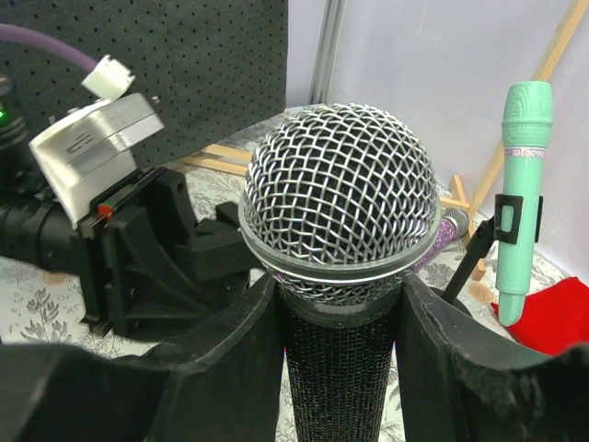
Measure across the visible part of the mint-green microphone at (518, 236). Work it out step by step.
Physical size: about 22.9 cm
Edge pixels: (513, 322), (529, 81)
Apparent size = sqrt((529 - 513)^2 + (322 - 81)^2) = 242 px
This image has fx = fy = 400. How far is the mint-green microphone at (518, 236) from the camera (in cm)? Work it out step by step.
Depth = focal length * physical size / apparent size = 400 * 22.9 / 242 = 37.9 cm
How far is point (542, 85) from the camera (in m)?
0.359
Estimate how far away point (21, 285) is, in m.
0.431
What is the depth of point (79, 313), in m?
0.420
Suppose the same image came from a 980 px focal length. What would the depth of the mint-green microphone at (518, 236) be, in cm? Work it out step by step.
Depth = focal length * physical size / apparent size = 980 * 22.9 / 242 = 92.7 cm
